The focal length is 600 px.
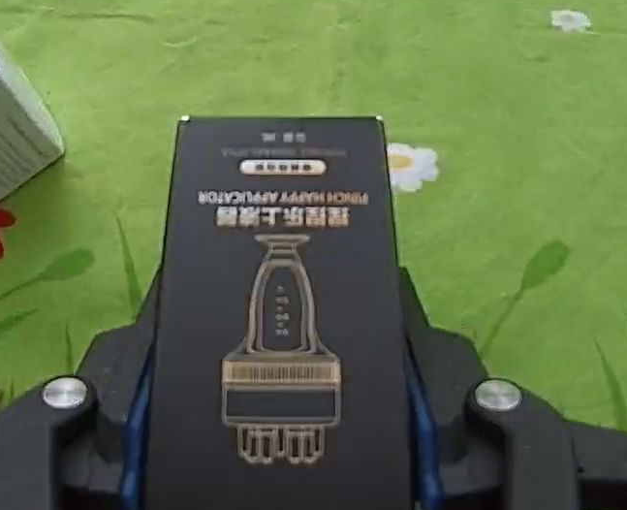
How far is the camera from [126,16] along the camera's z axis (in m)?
0.173

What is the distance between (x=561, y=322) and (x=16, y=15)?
0.194 meters

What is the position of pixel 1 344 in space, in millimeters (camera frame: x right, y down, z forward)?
(-81, 27, 142)

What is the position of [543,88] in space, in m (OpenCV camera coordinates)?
(0.065, -0.044, 0.155)

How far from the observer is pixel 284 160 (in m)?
0.098

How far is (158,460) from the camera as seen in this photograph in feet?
0.257

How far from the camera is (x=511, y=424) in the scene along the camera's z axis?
7.5cm

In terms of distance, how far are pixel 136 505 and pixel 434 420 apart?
0.134ft

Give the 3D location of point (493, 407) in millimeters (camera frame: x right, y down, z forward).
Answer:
(25, 22, 79)

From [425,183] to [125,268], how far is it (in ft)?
0.259

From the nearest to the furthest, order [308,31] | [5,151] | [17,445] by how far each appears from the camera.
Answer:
[17,445] < [5,151] < [308,31]

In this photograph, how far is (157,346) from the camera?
0.286 feet

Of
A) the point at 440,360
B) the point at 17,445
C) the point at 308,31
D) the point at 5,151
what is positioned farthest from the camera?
the point at 308,31

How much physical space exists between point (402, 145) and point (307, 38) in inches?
1.74

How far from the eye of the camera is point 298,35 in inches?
6.50

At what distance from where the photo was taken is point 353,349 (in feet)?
0.277

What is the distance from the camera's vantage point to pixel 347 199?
96 mm

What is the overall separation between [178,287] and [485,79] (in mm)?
110

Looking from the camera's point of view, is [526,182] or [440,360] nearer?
[440,360]

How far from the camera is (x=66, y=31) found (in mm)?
172

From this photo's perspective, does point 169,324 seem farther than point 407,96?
No

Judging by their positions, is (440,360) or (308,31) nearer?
(440,360)

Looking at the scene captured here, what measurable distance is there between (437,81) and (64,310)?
4.62 inches
